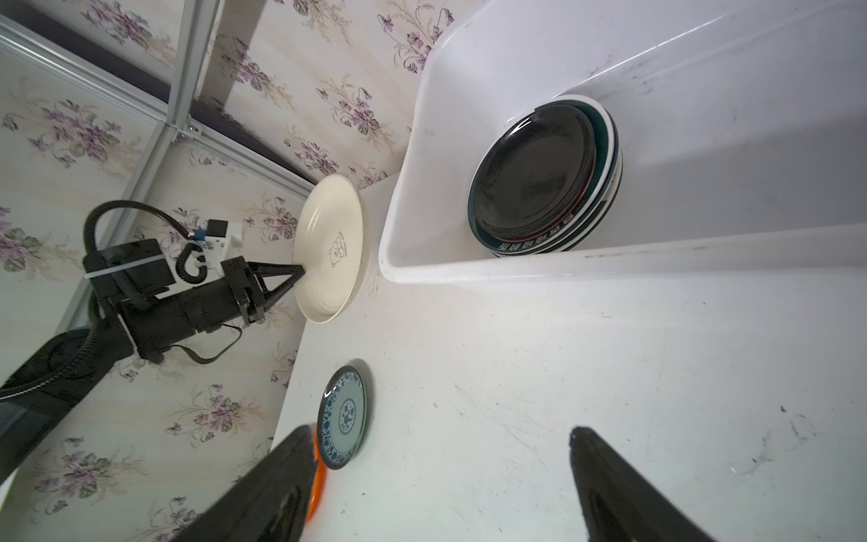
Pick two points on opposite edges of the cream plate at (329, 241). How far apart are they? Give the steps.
Physical size ≈ 20.5 cm
Edge pixels: (317, 322), (341, 175)
Apparent size = √((341 − 317)² + (322 − 175)²) = 149 px
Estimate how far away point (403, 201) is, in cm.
34.2
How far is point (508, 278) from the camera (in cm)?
20.7
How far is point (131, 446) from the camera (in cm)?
59.5
